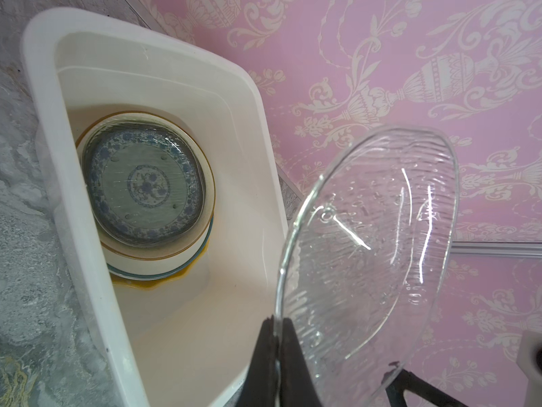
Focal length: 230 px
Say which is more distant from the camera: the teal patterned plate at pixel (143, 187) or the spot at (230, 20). The spot at (230, 20) is the more distant one.
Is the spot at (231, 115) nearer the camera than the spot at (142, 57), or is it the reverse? Going with the spot at (142, 57).
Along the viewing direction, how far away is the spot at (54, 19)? Looks like 15 cm.
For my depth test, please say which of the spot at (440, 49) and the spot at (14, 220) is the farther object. The spot at (440, 49) is the farther one.
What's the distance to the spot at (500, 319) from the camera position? Around 63 cm.
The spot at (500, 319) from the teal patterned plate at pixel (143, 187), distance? Roughly 94 cm.
